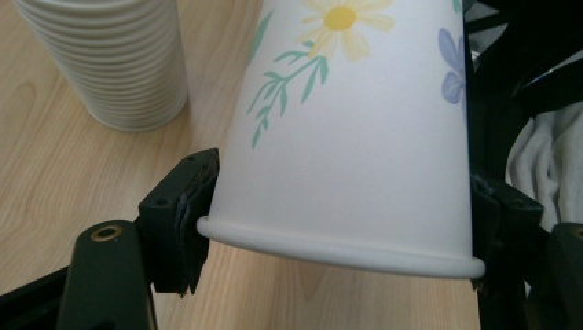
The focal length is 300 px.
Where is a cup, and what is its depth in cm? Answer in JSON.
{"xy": [358, 138], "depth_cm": 6.3}
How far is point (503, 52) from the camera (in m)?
0.38
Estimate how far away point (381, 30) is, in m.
0.07
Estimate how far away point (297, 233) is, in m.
0.06
